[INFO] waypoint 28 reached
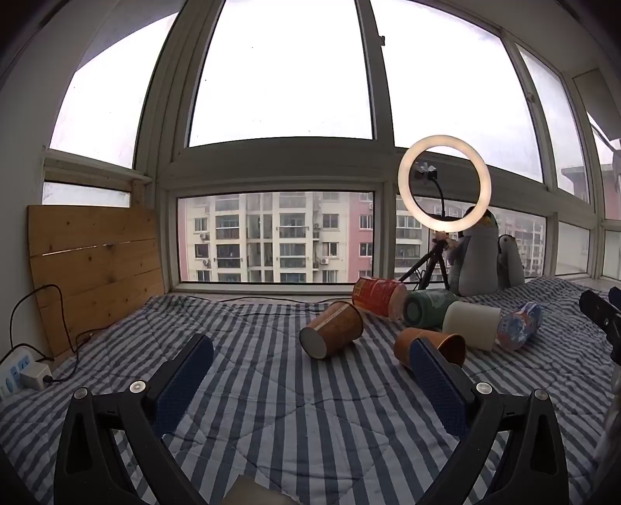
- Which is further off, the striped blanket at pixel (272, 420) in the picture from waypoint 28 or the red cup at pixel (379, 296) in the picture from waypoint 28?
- The red cup
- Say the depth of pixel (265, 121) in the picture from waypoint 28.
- Approx. 633 millimetres
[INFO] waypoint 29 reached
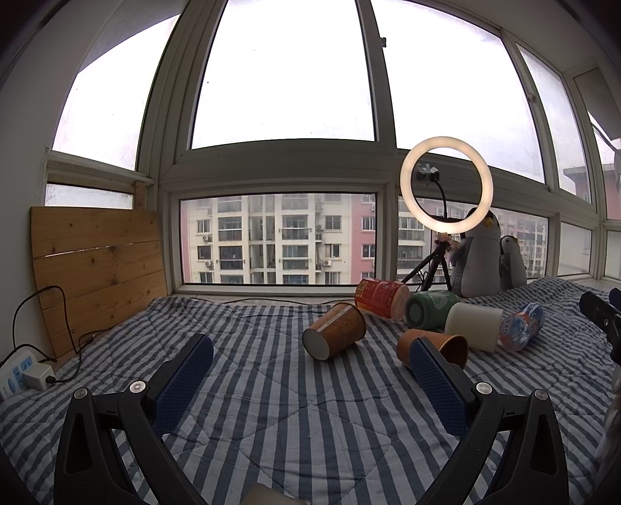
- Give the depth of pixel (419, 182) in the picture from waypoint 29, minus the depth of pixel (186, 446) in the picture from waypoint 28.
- 453 millimetres
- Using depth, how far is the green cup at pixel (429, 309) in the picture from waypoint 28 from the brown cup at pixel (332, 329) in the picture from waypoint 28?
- Approx. 204 millimetres
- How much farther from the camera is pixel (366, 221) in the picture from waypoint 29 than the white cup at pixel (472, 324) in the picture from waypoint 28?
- 414 millimetres
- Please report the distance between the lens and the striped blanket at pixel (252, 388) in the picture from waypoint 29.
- Approx. 264 millimetres
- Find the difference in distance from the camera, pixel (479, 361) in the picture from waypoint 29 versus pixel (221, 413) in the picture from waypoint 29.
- Approx. 73 millimetres
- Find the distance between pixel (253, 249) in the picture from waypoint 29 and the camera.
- Approx. 746 millimetres
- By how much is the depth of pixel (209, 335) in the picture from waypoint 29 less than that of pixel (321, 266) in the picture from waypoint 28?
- 350 millimetres
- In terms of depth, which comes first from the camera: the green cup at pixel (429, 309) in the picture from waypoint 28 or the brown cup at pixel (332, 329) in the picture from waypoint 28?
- The brown cup
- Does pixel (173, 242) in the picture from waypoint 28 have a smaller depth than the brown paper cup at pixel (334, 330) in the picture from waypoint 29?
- No
